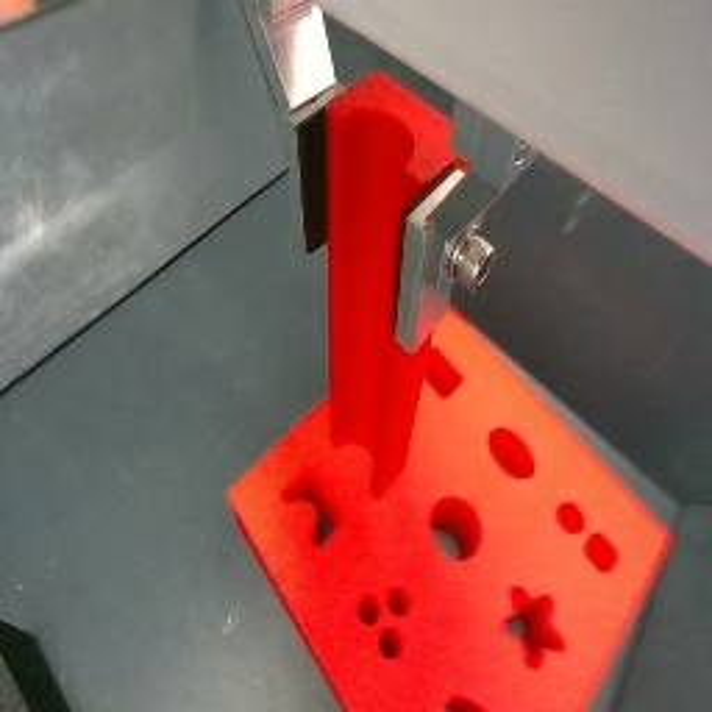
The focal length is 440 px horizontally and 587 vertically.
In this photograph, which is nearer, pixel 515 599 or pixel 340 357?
pixel 340 357

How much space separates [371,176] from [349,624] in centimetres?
21.9

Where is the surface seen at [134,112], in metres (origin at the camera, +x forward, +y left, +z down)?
(0.453, 0.224, -0.192)

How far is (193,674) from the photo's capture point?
304mm

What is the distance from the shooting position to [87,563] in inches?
13.14

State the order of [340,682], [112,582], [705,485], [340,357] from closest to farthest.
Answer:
[340,357], [340,682], [112,582], [705,485]

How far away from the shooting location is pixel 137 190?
453 mm

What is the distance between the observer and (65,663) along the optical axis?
0.304 meters

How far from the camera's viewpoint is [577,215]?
0.356m

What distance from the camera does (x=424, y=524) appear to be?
1.010 feet

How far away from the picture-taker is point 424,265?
122 mm

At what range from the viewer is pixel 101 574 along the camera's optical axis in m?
0.331

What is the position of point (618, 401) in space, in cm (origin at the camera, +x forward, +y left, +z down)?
(38.0, -24.0, 3.0)

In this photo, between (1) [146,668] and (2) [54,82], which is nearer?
(1) [146,668]

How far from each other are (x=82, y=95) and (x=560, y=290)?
0.480 meters

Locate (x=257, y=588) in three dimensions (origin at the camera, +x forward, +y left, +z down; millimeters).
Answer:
(332, 69, 134)

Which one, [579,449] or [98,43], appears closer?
[579,449]

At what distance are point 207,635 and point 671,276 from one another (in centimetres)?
40.1

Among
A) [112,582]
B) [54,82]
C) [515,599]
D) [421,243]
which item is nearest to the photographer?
[421,243]

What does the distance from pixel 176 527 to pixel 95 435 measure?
104 mm

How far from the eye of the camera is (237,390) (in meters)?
0.408

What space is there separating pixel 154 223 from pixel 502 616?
1.395 feet

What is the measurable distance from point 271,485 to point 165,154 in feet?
1.031
